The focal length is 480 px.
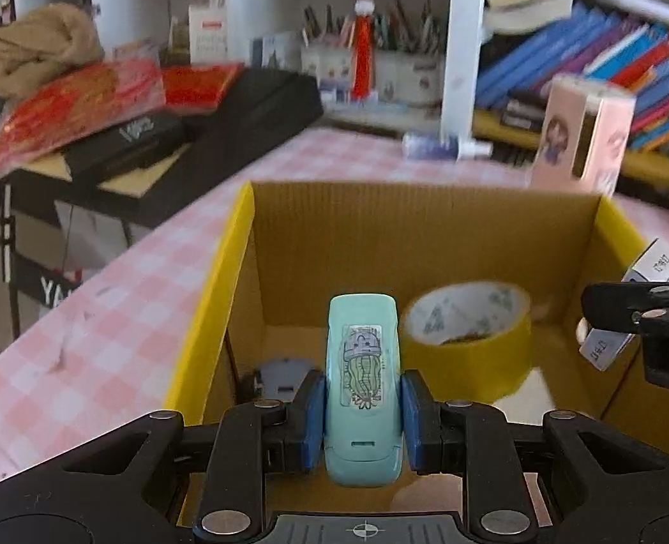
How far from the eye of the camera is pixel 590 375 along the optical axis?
0.28m

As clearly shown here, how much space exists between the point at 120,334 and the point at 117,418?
0.264 feet

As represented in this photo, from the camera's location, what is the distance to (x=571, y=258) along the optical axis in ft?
0.99

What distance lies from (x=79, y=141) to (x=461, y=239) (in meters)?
0.55

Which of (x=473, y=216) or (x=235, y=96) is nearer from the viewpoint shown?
(x=473, y=216)

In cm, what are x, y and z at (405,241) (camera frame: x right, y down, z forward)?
(4.5, -2.0, 29.9)

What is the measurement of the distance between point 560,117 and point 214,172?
0.38 meters

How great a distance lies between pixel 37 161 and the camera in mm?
591

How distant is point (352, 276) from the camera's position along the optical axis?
0.32 meters

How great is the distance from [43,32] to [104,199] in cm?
61.6

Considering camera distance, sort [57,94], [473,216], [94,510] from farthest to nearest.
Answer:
1. [57,94]
2. [473,216]
3. [94,510]

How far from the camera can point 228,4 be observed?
0.71 metres

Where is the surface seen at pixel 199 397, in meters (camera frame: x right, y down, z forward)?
(-0.051, 0.047, 0.169)

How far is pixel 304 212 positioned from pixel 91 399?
7.54 inches

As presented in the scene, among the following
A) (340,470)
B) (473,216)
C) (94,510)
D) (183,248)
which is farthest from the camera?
(183,248)

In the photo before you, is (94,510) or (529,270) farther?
(529,270)

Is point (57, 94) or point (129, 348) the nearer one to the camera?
point (129, 348)

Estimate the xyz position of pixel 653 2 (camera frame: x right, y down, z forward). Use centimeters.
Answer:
(39.1, -33.9, 42.4)

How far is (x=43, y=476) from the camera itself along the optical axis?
65 mm

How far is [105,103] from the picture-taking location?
0.65m

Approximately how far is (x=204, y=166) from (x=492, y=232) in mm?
364

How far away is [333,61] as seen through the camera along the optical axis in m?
0.78

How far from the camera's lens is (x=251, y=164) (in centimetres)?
57.8
